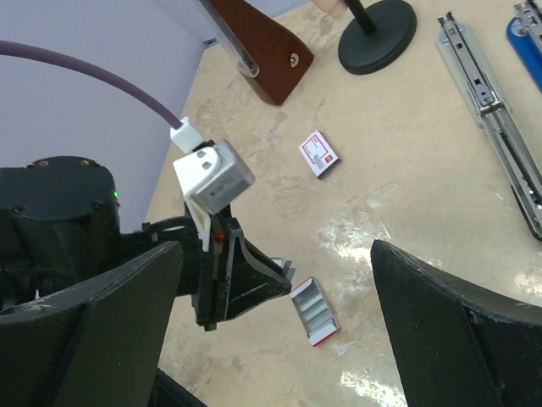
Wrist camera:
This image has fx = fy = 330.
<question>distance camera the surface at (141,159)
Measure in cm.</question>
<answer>78.4</answer>
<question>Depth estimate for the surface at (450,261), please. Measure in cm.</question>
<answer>32.4</answer>
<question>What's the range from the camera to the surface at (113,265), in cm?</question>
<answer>22.6</answer>
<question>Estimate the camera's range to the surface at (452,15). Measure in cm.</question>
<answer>36.8</answer>
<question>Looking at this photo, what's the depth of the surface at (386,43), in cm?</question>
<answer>44.2</answer>
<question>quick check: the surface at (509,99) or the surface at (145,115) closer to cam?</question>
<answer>surface at (509,99)</answer>
